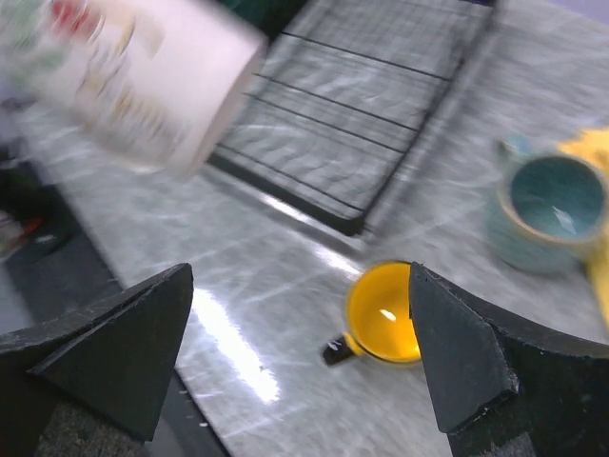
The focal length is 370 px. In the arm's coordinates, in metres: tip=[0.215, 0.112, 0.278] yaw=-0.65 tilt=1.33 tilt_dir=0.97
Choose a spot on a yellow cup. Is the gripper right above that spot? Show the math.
Yellow cup: at (377, 307)
Where the gripper would land: (356, 342)
Gap right in the image ≈ 0.016 m
Gap up in the image ≈ 0.046 m
Image right, in the arm's axes = (cos(yaw), sin(yaw)) = (cos(-0.65), sin(-0.65)) = (0.796, -0.605)
Image up, in the arm's axes = (-sin(yaw), cos(yaw)) = (0.605, 0.796)
Move = gap right * image right + gap up * image up = 0.016 * (0.796, -0.605) + 0.046 * (0.605, 0.796) = (0.041, 0.027) m
Target = tip + move = (0.215, 0.112) + (0.041, 0.027) = (0.256, 0.139) m
Length of the move = sqrt(0.041^2 + 0.027^2) = 0.049 m
Lined up (within 0.02 m)? 0.049 >= 0.02, so no
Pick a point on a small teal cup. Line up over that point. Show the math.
Small teal cup: at (548, 205)
Where the gripper would land: (356, 342)
Gap right in the image ≈ 0.203 m
Gap up in the image ≈ 0.142 m
Image right, in the arm's axes = (cos(yaw), sin(yaw)) = (cos(-0.65), sin(-0.65)) = (0.796, -0.605)
Image up, in the arm's axes = (-sin(yaw), cos(yaw)) = (0.605, 0.796)
Move = gap right * image right + gap up * image up = 0.203 * (0.796, -0.605) + 0.142 * (0.605, 0.796) = (0.247, -0.010) m
Target = tip + move = (0.215, 0.112) + (0.247, -0.010) = (0.462, 0.102) m
Length of the move = sqrt(0.247^2 + (-0.010)^2) = 0.247 m
Lined up before the move (within 0.02 m)? 0.247 >= 0.02, so no
